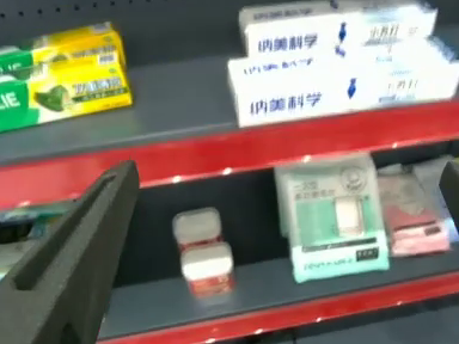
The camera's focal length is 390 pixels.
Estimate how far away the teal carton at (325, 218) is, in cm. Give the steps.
Real size ≈ 18.0 cm
Edges: (283, 225), (381, 210)
Size in the image = √((381 - 283)² + (225 - 210)²) = 99 px
Distance = focal length × real size / size in the image = 390 × 18.0 / 99 = 70.9 cm
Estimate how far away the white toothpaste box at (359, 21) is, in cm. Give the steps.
Real size ≈ 21.8 cm
Edges: (241, 32), (436, 14)
Size in the image = √((436 - 241)² + (32 - 14)²) = 196 px
Distance = focal length × real size / size in the image = 390 × 21.8 / 196 = 43.4 cm
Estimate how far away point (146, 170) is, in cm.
36.9
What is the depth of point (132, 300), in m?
0.67
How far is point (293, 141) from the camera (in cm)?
38.3
